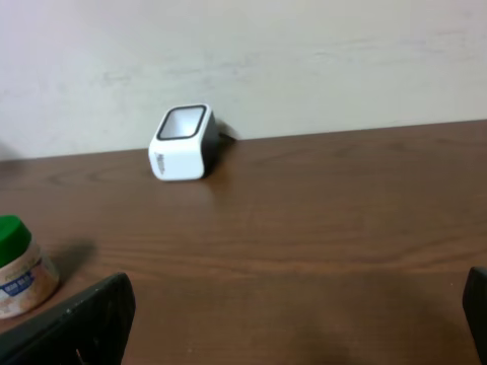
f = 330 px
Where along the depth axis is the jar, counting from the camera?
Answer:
30.4 cm
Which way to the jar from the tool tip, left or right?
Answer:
left
